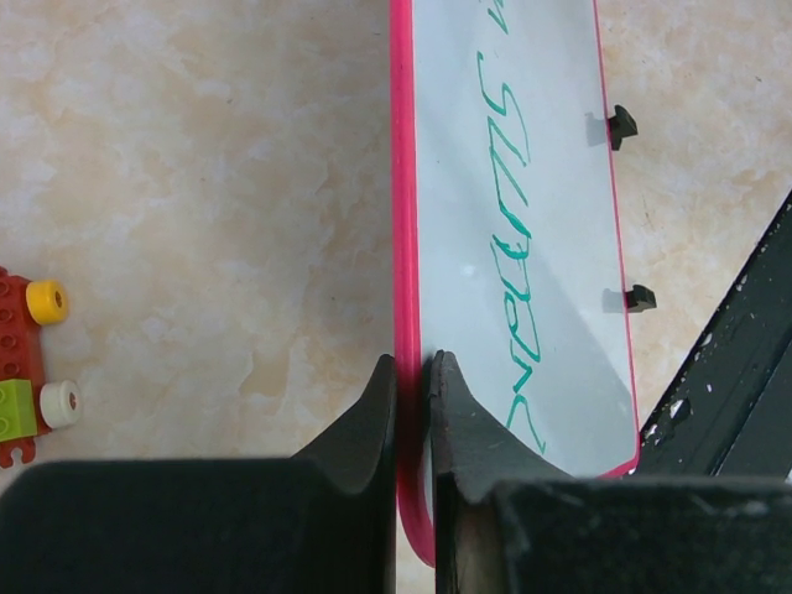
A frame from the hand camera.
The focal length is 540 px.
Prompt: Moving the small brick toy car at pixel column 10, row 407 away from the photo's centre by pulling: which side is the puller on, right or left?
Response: Left

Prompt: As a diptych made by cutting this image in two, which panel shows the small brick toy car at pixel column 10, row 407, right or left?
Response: Left

